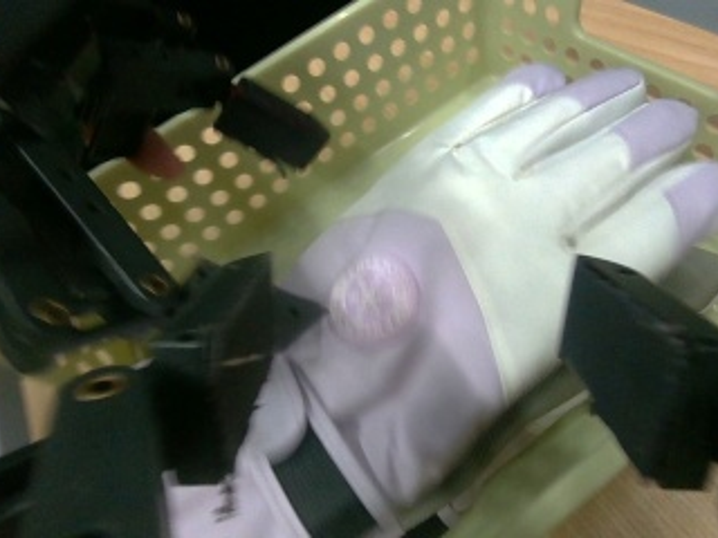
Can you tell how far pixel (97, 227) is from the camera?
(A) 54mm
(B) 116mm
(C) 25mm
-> (B)
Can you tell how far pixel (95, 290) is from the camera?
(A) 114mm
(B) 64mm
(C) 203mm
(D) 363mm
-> (A)
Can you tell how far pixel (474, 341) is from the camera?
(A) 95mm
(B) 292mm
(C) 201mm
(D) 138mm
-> (D)
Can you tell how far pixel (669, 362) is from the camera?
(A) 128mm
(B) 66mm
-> (B)
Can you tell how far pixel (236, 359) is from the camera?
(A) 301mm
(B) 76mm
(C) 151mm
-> (B)
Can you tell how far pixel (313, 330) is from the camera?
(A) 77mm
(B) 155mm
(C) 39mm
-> (B)
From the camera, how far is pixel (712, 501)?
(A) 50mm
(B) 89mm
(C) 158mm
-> (C)
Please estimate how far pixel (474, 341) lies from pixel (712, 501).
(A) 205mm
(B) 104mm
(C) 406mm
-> (B)
